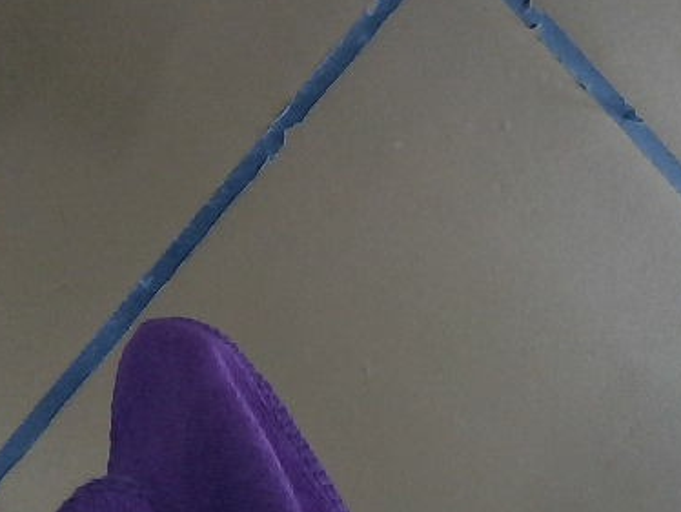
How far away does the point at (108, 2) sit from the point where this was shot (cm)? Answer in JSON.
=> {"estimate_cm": 29.5}
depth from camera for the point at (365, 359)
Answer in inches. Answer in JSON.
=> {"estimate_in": 15.4}
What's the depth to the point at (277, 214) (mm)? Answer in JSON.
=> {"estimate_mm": 349}
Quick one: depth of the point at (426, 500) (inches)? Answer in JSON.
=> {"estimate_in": 17.2}
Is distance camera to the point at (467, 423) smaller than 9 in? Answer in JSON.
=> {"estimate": false}
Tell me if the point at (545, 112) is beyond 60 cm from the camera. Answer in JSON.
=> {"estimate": false}
